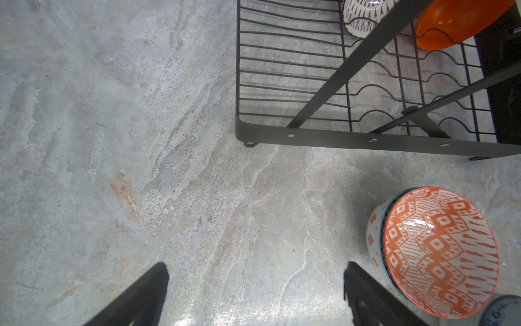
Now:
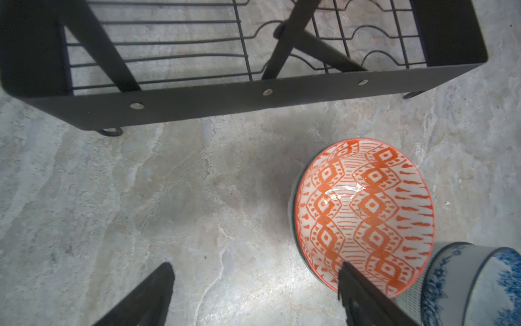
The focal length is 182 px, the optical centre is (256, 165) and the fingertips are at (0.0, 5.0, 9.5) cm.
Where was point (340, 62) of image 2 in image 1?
[434, 130]
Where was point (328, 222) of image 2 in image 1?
[395, 249]
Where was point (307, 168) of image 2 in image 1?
[395, 201]
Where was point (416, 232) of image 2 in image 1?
[480, 274]
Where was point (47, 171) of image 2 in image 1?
[206, 162]
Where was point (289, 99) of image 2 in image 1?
[384, 147]
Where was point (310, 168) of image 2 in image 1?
[397, 201]
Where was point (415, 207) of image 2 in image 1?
[480, 253]
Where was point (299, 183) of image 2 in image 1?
[388, 211]
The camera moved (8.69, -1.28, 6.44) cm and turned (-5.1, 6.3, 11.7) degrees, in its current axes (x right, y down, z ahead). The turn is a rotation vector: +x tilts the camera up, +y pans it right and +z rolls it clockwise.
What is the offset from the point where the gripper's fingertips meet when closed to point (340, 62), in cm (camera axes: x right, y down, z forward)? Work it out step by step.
Same point in image 1: (434, 130)
Lens distortion: small
With the camera's turn undone = (434, 130) rotated by (5.1, -6.3, -11.7) degrees = (392, 85)
Disparity in x = 392 - 340 = 52 px
Pixels from centre = 392 - 256 = 136 px
Depth = (focal length * move right - pixels from centre * move ahead) / disparity = (182 * 8.69 - 136 * 6.44) / 52 = (1581.58 - 875.84) / 52 = 705.74 / 52 = 13.6 cm
Right of the camera ≈ 6.2 cm
Down from the camera ≈ -7.2 cm
Offset = (right, down, depth) - fingertips = (6.2, -7.2, 13.6) - (0.0, 5.0, 9.5) = (6.2, -12.2, 4.1) cm
Between the fingers? no
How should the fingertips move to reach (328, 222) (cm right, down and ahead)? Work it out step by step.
Same point in image 1: (395, 249)
Lens distortion: small
With the camera's turn undone = (395, 249) rotated by (5.1, -6.3, -11.7) degrees = (373, 200)
Disparity in x = 373 - 328 = 45 px
Pixels from centre = 373 - 256 = 117 px
Depth = (focal length * move right - pixels from centre * move ahead) / disparity = (182 * 8.69 - 117 * 6.44) / 45 = (1581.58 - 753.48) / 45 = 828.1 / 45 = 18.4 cm
Right of the camera ≈ 7.2 cm
Down from the camera ≈ 5.4 cm
Offset = (right, down, depth) - fingertips = (7.2, 5.4, 18.4) - (0.0, 5.0, 9.5) = (7.2, 0.4, 8.9) cm
Between the fingers? no
